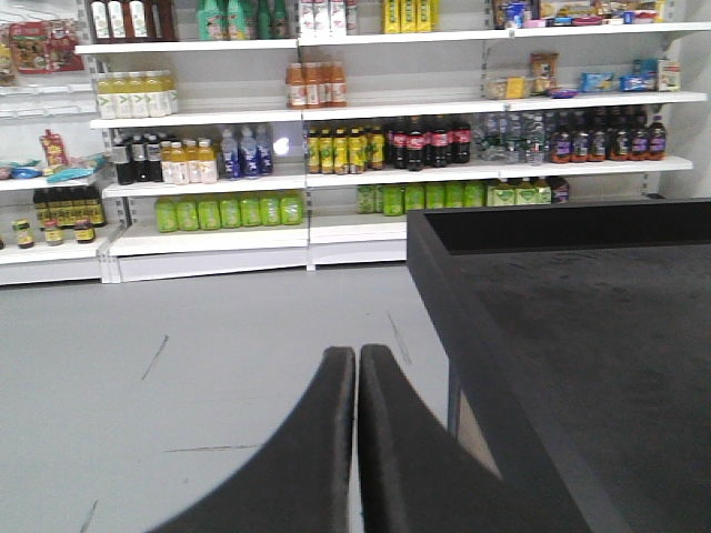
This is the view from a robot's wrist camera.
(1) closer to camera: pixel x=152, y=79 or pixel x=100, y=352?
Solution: pixel x=100, y=352
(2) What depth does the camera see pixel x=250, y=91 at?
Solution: 2.55 m
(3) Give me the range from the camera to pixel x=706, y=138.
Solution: 2.58 m
